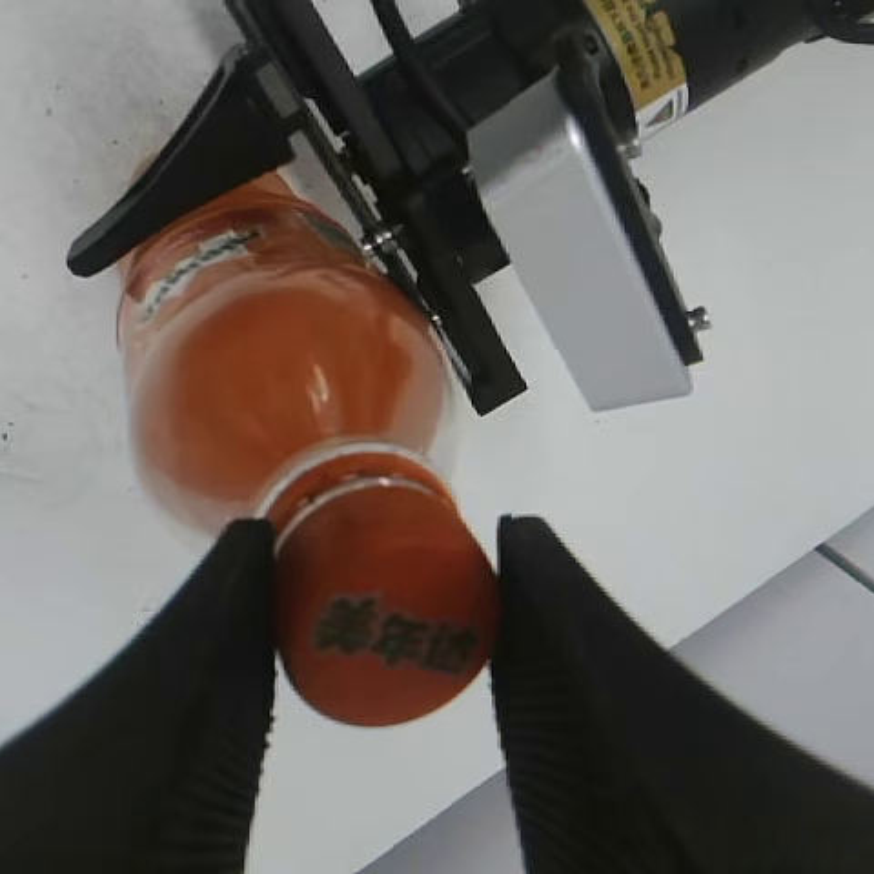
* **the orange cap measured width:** 27 millimeters
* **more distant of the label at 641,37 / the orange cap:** The label
